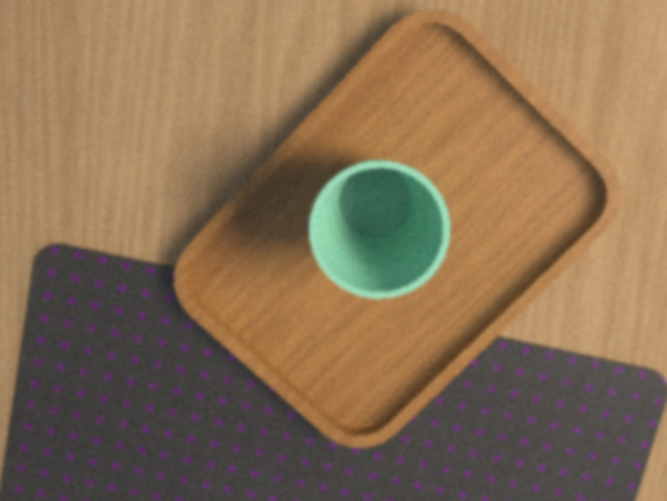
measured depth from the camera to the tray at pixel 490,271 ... 0.520 m
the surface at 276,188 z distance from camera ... 0.511 m
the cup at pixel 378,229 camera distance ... 0.511 m
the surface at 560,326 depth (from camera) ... 0.532 m
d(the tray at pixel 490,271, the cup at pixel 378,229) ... 0.068 m
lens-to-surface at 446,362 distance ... 0.529 m
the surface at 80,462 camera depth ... 0.556 m
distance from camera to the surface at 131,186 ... 0.518 m
